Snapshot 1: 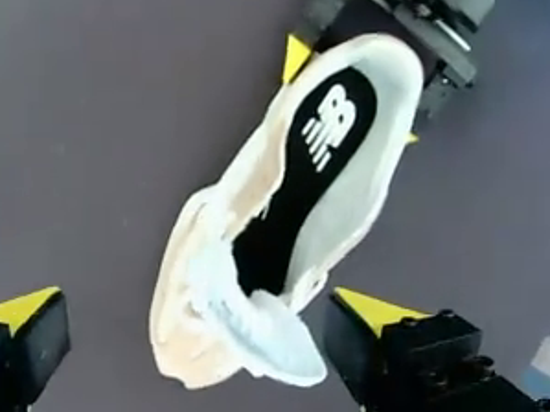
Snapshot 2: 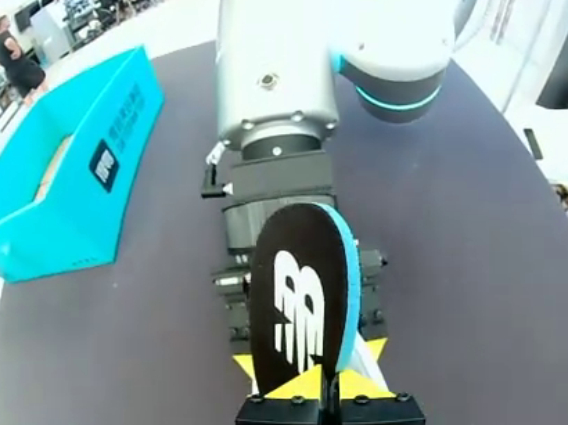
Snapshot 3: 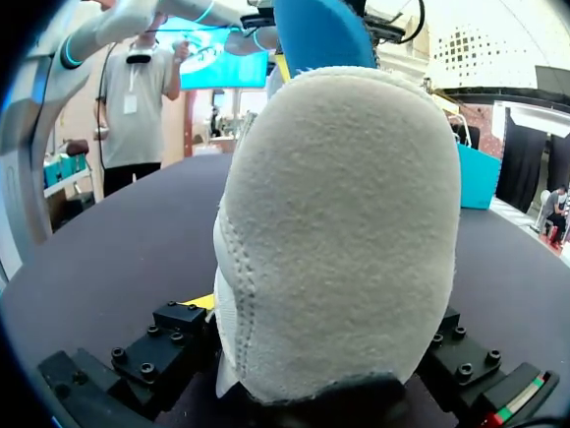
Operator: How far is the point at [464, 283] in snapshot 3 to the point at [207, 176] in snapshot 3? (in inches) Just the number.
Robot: 20.3
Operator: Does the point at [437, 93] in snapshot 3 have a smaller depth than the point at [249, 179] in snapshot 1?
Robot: no
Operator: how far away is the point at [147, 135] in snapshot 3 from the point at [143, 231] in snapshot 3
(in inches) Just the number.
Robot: 35.1
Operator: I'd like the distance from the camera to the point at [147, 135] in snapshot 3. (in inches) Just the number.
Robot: 32.2
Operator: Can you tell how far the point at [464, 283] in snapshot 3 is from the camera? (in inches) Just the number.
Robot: 5.3
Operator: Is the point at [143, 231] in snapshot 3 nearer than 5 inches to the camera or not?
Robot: no
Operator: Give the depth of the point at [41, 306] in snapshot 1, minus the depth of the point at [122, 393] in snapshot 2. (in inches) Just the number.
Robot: -5.9
